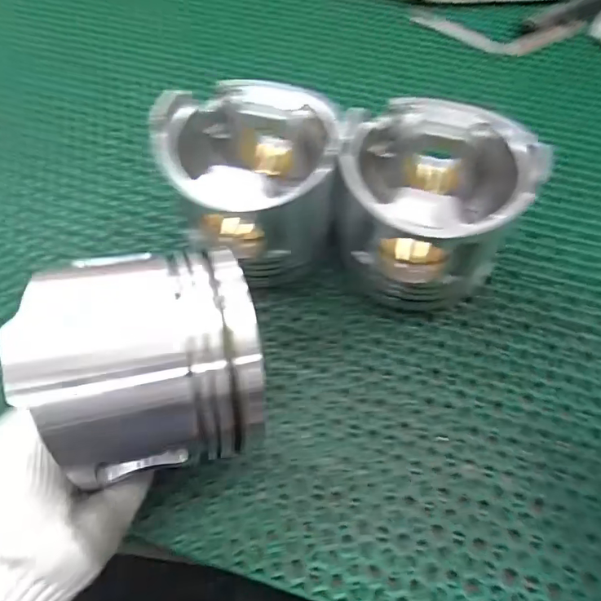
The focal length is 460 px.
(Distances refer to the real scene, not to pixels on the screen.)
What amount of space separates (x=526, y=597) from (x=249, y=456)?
0.560 feet

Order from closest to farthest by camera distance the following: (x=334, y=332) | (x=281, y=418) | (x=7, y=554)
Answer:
(x=7, y=554) < (x=281, y=418) < (x=334, y=332)

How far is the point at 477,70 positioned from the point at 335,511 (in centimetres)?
42.7

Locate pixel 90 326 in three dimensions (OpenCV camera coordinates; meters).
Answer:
(-0.089, 0.011, 0.196)

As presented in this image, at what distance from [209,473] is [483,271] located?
0.231 metres

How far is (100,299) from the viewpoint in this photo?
0.201 metres

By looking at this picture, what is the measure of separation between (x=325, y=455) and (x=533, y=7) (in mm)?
478

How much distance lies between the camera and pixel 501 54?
1.534 ft

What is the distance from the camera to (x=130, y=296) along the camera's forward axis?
205 millimetres

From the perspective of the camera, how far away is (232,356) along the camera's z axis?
202 millimetres

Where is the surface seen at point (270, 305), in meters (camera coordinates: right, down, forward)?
(-0.022, 0.004, 0.334)

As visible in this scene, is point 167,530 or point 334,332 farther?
point 334,332

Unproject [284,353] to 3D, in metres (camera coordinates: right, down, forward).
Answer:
(-0.011, 0.037, 0.315)

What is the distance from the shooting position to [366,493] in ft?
0.886

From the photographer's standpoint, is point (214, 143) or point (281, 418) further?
point (214, 143)

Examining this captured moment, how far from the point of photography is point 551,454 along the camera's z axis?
0.919 feet

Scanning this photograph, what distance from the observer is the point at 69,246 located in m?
0.366

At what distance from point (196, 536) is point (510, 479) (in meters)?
0.188

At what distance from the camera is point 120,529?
0.697 ft

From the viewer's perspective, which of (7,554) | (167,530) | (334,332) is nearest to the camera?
(7,554)

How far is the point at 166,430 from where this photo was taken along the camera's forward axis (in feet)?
0.712

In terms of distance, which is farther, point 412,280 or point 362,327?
point 362,327

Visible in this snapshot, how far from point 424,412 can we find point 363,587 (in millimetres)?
108
